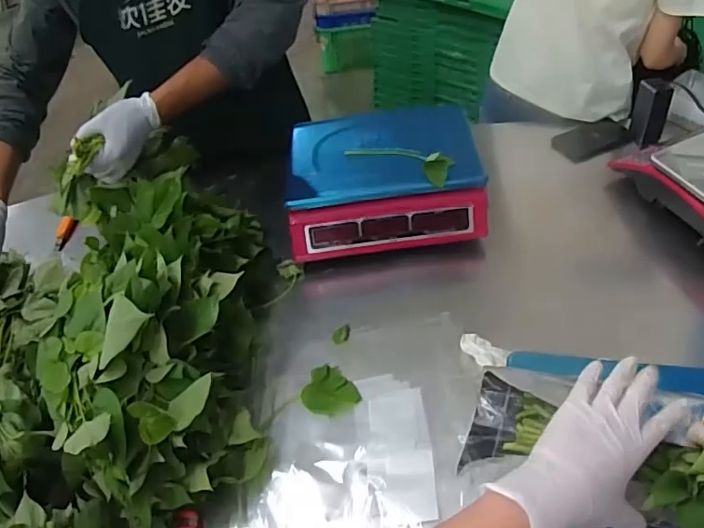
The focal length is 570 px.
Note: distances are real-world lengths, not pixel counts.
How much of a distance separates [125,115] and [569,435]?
2.344 ft

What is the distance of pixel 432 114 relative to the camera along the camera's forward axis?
35.76 inches

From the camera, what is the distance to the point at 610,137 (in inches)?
39.97

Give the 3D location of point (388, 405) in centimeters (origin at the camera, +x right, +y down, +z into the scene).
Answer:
(3.9, 16.7, 66.8)

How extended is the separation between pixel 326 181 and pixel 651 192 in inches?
20.53

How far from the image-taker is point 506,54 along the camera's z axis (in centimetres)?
106.9

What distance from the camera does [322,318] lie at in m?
0.794

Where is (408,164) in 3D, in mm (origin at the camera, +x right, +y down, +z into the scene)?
(78, -142, 818)

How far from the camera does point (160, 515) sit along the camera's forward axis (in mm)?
556

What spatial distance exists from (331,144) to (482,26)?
578 millimetres

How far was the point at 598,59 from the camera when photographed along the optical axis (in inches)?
38.07

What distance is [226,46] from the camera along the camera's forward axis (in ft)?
2.633

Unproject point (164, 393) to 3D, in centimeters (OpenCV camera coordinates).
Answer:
(-21.2, 13.0, 59.1)

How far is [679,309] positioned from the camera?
80.7 centimetres

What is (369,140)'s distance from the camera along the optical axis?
2.873ft
